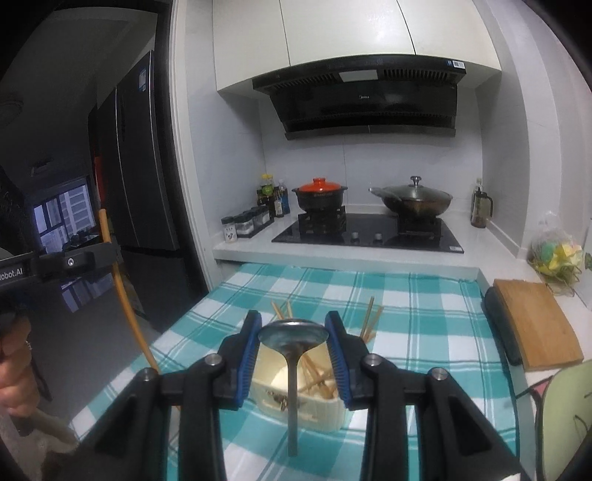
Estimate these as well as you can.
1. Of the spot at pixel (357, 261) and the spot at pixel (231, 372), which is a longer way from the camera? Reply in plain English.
I'd go with the spot at pixel (357, 261).
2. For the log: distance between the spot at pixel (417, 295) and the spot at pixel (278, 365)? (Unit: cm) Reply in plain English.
I'd say 43 centimetres.
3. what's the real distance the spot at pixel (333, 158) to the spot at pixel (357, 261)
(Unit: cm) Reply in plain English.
Close to 69 centimetres.
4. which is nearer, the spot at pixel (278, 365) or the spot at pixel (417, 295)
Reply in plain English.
The spot at pixel (278, 365) sits closer.
